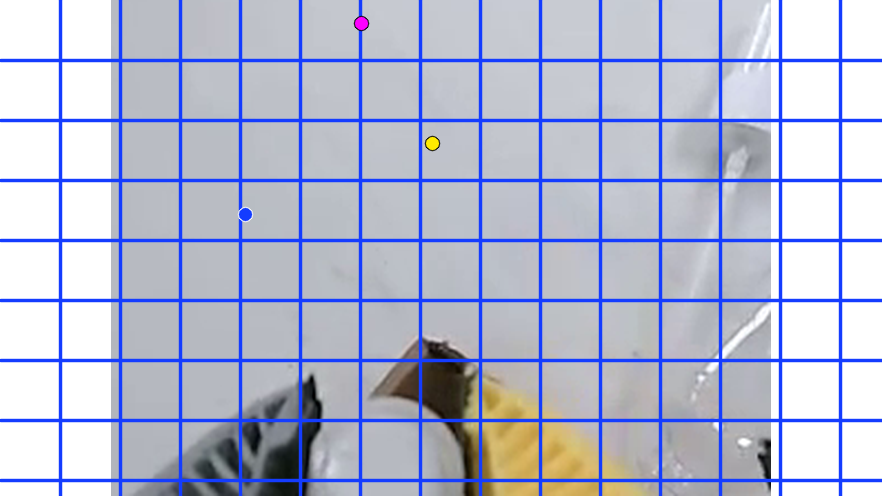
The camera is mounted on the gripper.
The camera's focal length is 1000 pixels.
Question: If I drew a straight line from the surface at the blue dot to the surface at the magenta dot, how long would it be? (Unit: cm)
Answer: 8.0 cm

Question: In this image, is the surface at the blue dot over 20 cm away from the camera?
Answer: yes

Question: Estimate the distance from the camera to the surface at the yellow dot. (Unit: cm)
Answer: 33.7 cm

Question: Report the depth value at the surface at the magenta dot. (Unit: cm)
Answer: 35.6 cm

